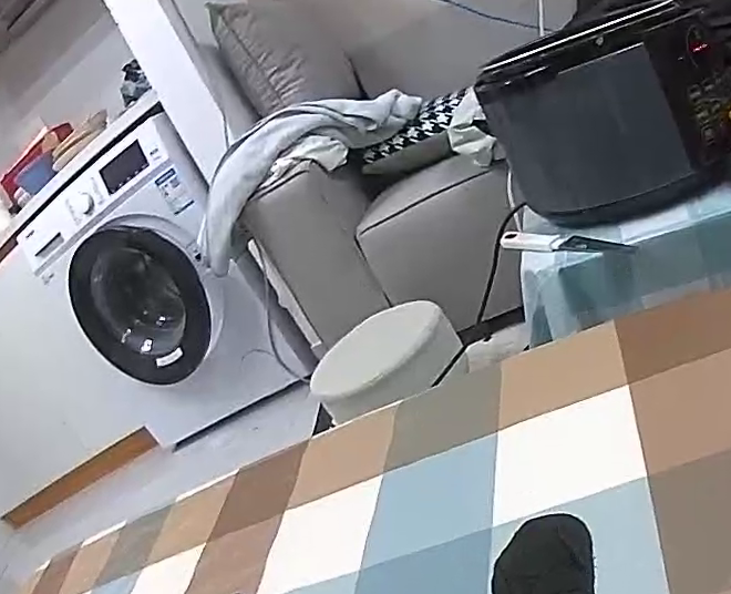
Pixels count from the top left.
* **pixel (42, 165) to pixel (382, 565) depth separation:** 1.8 m
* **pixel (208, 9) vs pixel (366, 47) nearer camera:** Pixel (208, 9)
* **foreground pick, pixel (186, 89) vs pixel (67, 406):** Pixel (186, 89)
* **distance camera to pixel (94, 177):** 1.9 m
